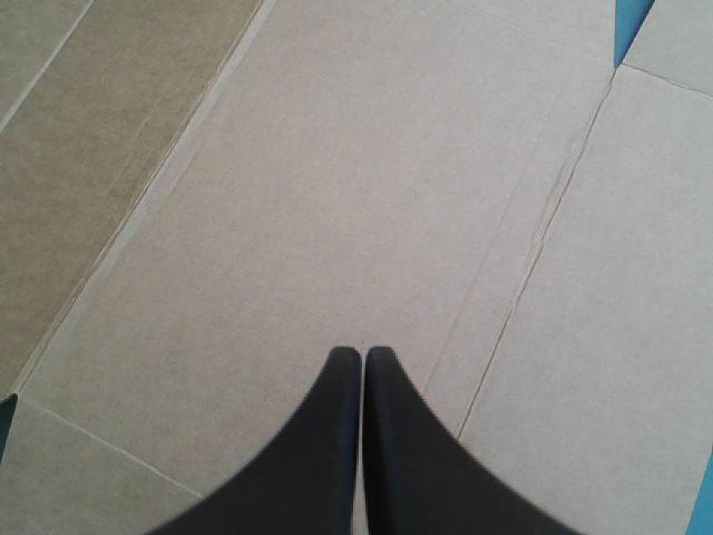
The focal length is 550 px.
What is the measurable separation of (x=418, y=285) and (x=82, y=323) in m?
0.160

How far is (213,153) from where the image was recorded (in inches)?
11.18

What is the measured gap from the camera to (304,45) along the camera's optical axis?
0.299 metres

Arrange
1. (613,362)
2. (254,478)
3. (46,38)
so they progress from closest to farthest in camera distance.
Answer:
1. (254,478)
2. (613,362)
3. (46,38)

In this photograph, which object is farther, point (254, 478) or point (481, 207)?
point (481, 207)

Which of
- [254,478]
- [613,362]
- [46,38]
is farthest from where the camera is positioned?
[46,38]

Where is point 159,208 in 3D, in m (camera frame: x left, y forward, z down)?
(0.098, 0.277, -0.016)

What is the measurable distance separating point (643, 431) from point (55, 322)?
0.271 meters

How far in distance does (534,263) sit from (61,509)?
238mm

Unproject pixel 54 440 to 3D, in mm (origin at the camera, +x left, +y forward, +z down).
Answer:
(135, 249, 89)

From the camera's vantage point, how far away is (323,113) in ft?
0.944

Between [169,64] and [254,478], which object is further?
[169,64]

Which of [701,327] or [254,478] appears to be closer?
[254,478]

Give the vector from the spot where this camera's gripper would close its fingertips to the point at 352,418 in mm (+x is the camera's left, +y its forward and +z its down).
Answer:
(2, -33, -4)

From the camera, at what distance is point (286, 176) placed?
0.279 metres

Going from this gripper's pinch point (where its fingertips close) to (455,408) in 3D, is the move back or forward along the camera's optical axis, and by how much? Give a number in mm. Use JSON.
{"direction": "forward", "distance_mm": 123}

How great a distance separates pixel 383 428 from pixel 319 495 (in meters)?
0.021

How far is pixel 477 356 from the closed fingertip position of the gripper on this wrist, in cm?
14.1

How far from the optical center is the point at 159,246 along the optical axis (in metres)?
0.271

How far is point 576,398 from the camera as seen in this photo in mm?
245

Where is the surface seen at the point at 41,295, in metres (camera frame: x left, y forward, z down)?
(0.151, 0.267, 0.026)

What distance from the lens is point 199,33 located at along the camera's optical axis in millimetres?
304

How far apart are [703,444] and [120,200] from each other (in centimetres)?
29.1

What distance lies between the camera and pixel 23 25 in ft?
1.019

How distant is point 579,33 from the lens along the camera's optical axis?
29.4 cm

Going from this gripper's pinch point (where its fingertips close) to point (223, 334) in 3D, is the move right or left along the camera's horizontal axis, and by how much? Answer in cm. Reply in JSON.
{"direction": "left", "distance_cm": 6.3}

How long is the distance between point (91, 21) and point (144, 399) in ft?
0.684
